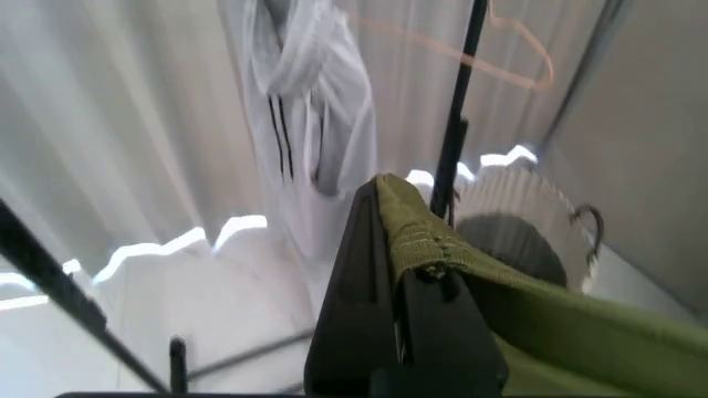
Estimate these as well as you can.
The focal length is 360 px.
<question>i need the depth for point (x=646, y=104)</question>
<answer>Roughly 4.0 feet.</answer>
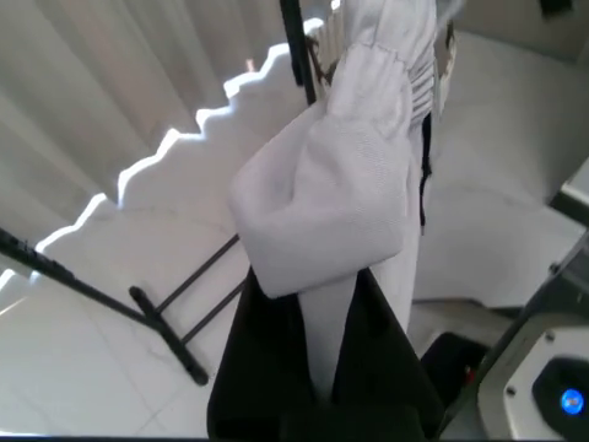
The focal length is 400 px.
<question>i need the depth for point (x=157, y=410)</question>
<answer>Roughly 3.6 feet.</answer>
